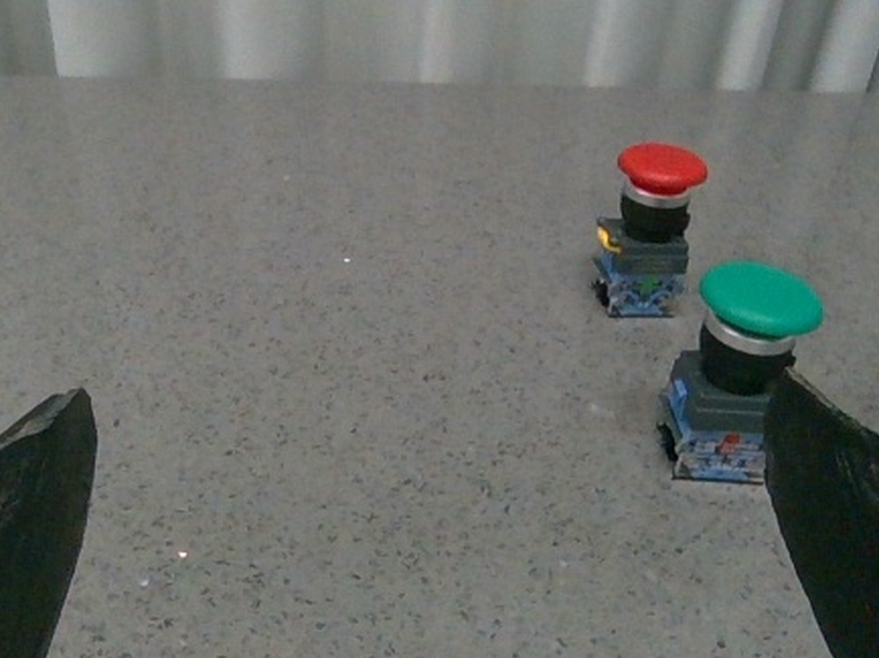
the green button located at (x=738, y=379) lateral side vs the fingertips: right
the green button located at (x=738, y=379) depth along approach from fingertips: 5.2 in
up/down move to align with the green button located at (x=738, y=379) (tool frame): 4.2 in down
